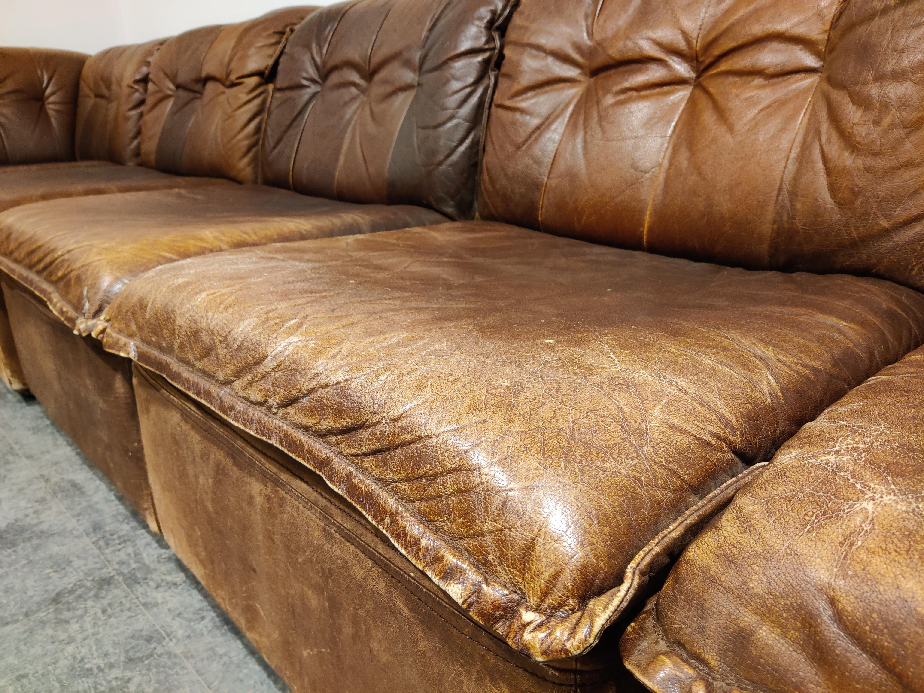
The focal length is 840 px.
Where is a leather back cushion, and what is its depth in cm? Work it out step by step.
Location: (214, 98)
Edges: (167, 172), (284, 9)
Size in pixels = sqrt((284 - 167)**2 + (172 - 9)**2) = 201 px
Real size ~ 62.0 cm
Distance = focal length * real size / size in pixels = 840 * 62.0 / 201 = 259.1 cm
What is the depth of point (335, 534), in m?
1.15
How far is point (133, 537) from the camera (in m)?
1.72
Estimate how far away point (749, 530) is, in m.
0.86
